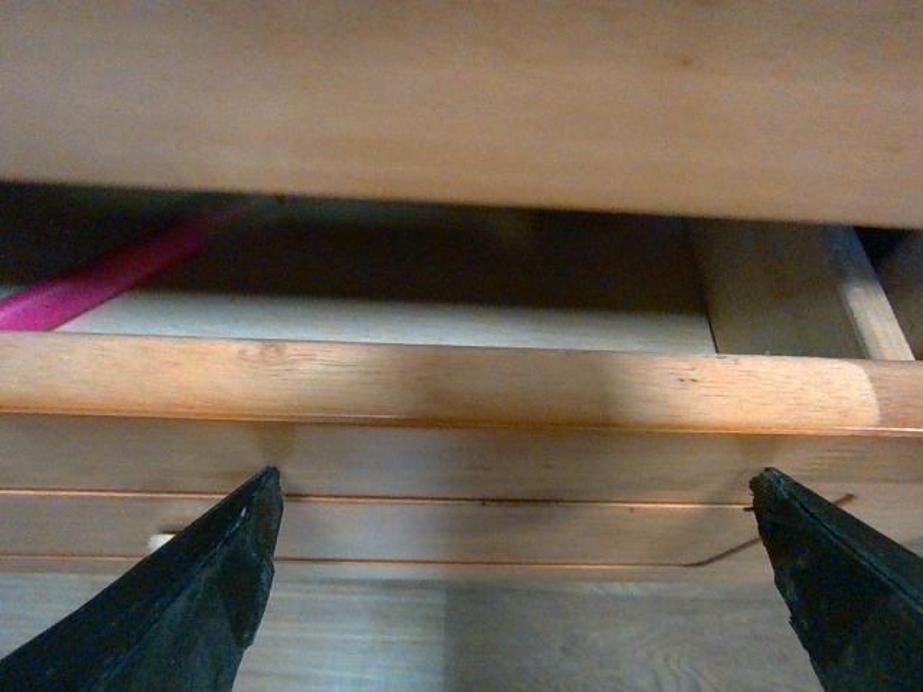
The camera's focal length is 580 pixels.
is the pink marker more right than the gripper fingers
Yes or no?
No.
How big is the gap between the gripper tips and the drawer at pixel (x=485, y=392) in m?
0.024
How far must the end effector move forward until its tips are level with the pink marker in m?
0.102
